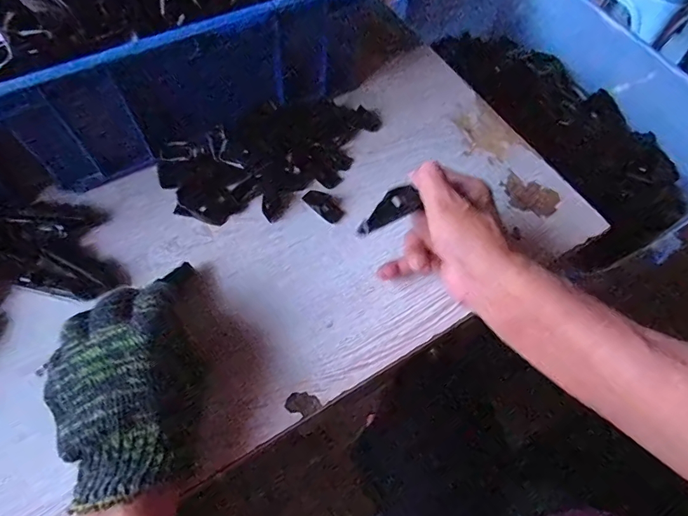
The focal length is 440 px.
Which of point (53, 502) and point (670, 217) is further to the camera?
point (670, 217)

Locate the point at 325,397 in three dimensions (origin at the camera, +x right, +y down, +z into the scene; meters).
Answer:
(-0.015, 0.111, 0.348)

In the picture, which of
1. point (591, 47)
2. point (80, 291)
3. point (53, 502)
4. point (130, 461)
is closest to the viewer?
point (130, 461)

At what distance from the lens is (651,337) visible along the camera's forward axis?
28.6 centimetres

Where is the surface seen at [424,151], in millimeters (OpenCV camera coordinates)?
(87, -114, 469)

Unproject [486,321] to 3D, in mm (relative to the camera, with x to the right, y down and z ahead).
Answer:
(108, 48, 333)

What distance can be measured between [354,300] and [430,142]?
20.3 centimetres

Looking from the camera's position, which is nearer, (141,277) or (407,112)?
(141,277)

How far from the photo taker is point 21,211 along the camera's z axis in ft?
1.274

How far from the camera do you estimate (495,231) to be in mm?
317

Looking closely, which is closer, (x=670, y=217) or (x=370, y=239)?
(x=370, y=239)

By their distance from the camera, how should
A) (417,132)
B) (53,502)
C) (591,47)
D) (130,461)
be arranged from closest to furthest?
(130,461)
(53,502)
(417,132)
(591,47)

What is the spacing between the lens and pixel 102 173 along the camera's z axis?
41.6 cm

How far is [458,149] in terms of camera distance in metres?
0.470

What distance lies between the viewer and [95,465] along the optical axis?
27.7 cm

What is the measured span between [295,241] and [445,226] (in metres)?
0.149

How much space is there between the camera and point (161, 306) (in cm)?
31.0

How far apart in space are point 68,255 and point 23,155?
101 mm

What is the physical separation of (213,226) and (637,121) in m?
0.666

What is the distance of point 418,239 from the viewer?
0.368 meters

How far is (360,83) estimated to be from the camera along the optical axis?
1.627ft

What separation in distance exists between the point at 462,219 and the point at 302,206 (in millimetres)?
167

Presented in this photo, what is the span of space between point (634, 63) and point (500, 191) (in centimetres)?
41.3
